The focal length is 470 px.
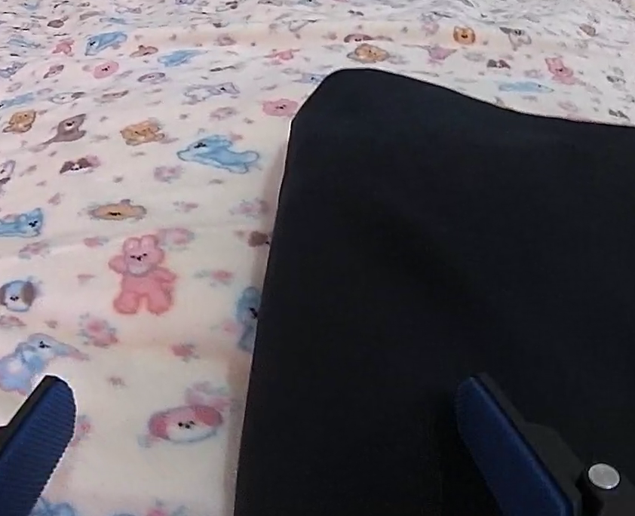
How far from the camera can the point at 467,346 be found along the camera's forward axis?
132mm

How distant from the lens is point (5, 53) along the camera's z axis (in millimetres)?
434

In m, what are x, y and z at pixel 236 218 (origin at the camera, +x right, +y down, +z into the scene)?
(-0.040, -0.020, 0.227)

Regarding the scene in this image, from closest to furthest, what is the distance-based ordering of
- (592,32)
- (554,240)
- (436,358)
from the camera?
1. (436,358)
2. (554,240)
3. (592,32)

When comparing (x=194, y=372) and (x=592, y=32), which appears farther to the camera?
(x=592, y=32)

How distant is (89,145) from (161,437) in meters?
0.22

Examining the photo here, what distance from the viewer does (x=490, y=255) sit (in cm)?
15.4

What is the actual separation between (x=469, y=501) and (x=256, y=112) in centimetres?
27.7

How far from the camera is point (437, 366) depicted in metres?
0.13

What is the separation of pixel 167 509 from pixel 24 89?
1.396 feet

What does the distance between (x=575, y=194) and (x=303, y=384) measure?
0.441 feet

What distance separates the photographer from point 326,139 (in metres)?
0.20

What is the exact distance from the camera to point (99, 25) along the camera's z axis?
48.9 centimetres

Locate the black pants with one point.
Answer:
[518,302]

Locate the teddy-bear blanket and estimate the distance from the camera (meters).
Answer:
(43, 212), 0.236 meters

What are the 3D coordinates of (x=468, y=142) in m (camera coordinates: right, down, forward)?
(0.068, -0.051, 0.194)

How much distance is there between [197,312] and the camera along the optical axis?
180 mm

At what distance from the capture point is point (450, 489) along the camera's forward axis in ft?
0.34

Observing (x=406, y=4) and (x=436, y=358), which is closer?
(x=436, y=358)
